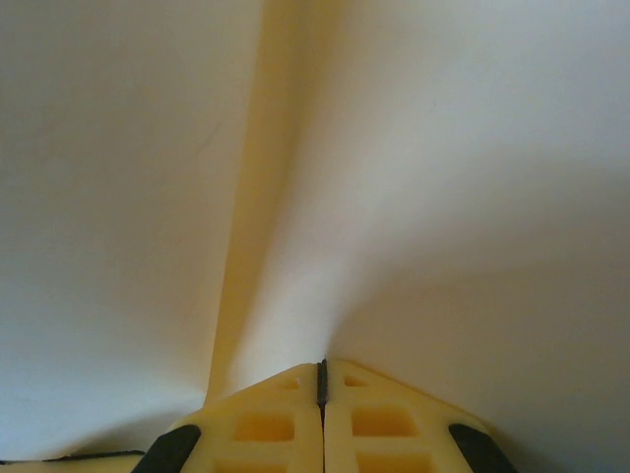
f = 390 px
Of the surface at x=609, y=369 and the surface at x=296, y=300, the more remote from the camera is the surface at x=296, y=300.
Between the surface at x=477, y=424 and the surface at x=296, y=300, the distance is 4.9 centimetres.
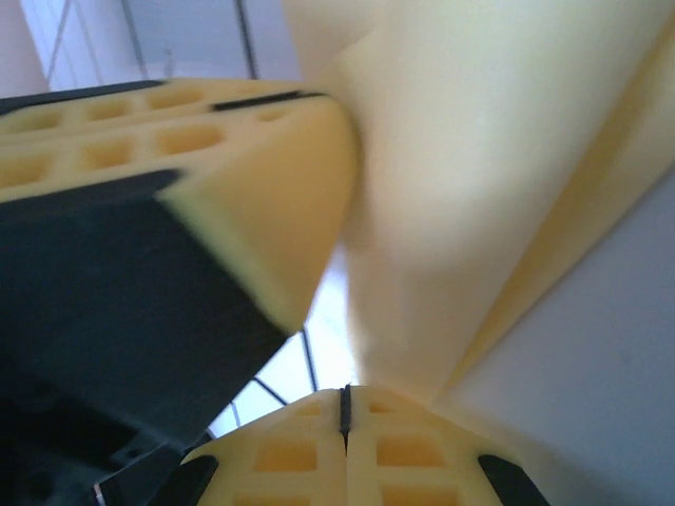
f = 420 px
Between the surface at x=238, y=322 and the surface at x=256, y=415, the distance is 15.3 centimetres.
